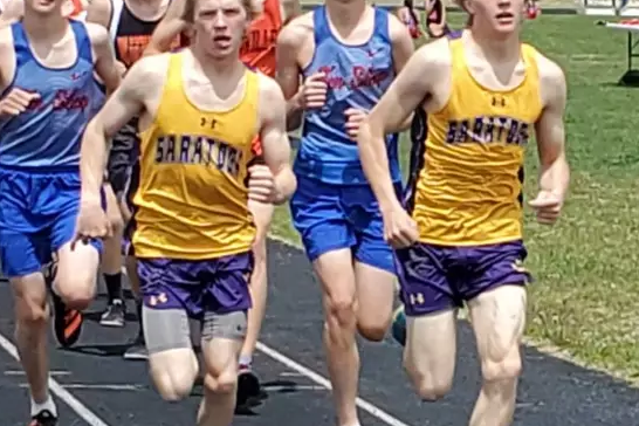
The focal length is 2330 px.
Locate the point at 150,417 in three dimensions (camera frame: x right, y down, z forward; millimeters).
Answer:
(-682, 824, 9362)

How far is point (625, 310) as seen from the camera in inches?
498

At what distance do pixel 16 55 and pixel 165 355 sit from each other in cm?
165

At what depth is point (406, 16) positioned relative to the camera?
30.1m

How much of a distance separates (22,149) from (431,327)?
6.41 feet

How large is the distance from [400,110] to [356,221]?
1.14 meters

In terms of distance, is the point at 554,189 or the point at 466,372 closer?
the point at 554,189

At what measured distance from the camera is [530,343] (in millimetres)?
11727

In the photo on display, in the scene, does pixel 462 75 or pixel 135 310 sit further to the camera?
pixel 135 310

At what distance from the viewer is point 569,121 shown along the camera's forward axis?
85.7 feet

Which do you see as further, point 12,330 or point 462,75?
point 12,330

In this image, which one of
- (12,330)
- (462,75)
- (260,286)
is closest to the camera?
(462,75)

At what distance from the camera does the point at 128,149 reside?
11.0 metres

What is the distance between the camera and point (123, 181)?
11.0m

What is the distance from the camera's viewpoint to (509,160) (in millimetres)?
7462

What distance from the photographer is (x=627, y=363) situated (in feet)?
36.5

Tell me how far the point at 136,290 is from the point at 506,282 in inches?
117

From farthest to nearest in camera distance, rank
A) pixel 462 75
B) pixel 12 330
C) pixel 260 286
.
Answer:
pixel 12 330 → pixel 260 286 → pixel 462 75

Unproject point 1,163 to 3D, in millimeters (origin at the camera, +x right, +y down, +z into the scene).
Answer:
(-1191, -187, 8684)

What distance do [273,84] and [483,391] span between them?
1.22 meters

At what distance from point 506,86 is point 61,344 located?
338 centimetres

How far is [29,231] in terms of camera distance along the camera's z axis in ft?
28.3

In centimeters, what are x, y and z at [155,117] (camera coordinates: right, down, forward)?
(-53, -31, 747)
